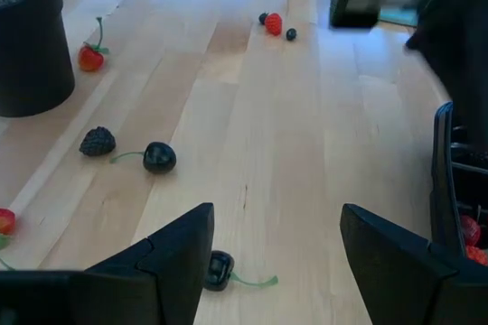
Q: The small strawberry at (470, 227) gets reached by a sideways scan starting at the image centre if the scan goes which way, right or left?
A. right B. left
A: A.
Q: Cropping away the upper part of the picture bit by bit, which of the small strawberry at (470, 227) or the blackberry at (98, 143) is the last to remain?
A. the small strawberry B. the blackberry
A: A.
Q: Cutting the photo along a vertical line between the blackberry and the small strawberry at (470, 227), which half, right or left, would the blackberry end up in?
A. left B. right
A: A.
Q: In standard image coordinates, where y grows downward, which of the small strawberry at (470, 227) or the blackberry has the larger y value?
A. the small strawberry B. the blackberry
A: A.
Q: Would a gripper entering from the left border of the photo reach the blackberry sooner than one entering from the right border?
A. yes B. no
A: A.
